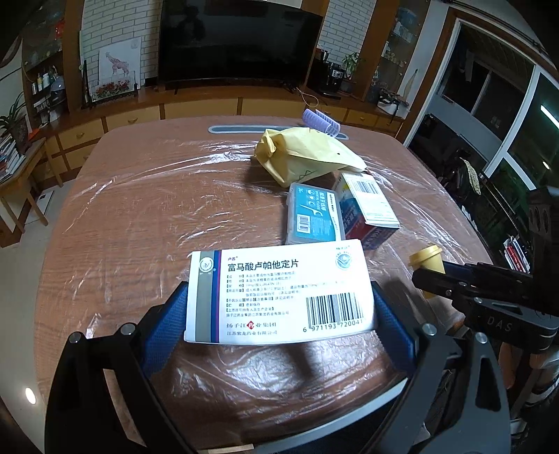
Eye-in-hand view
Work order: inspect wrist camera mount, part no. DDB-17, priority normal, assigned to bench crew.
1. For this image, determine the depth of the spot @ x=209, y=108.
1331 millimetres
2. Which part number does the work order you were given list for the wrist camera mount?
The work order lists part number DDB-17.
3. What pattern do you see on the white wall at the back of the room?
A brick pattern
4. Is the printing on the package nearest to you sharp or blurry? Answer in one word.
Sharp
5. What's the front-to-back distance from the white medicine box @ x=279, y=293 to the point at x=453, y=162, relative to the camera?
1215 millimetres
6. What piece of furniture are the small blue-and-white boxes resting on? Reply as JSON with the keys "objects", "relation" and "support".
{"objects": "small blue-and-white boxes", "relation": "on", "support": "brown table"}
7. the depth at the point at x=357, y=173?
221 millimetres
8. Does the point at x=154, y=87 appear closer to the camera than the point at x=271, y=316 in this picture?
No
